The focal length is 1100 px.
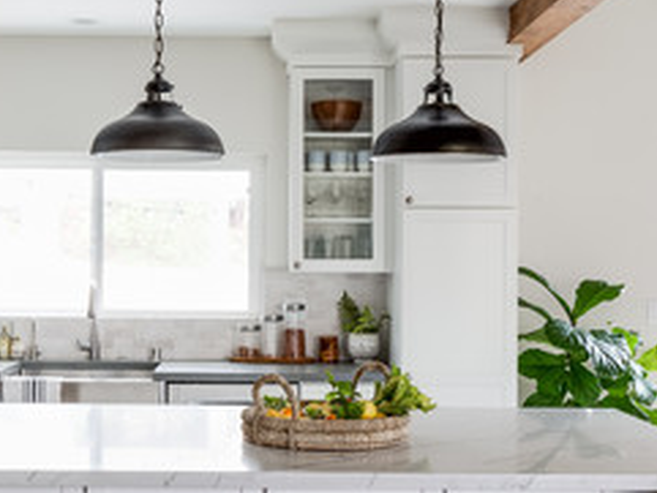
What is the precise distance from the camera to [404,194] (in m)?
5.07

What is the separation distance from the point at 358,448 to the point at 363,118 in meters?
2.80

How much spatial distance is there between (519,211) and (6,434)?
315cm

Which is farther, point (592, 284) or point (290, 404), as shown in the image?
point (592, 284)

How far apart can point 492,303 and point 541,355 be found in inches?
12.8

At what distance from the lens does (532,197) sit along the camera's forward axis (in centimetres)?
578

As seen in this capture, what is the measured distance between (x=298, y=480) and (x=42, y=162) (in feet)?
11.7

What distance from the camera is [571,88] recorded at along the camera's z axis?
5804 mm

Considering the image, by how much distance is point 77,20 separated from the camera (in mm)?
5428

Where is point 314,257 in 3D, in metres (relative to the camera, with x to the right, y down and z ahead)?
(-0.07, 0.06, 5.51)

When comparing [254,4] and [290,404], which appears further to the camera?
[254,4]

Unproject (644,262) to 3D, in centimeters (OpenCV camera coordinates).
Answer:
(162, 9, 577)

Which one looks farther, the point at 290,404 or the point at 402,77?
the point at 402,77

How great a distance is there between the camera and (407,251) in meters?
5.08

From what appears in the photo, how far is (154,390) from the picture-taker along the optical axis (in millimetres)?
5200

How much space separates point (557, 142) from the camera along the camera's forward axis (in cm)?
579

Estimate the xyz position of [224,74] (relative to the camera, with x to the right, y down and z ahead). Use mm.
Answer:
(-544, -888, 5763)

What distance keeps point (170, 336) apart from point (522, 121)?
214cm

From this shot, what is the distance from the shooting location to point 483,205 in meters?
5.12

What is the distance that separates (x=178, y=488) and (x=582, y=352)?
2610 millimetres

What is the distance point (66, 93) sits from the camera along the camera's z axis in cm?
575
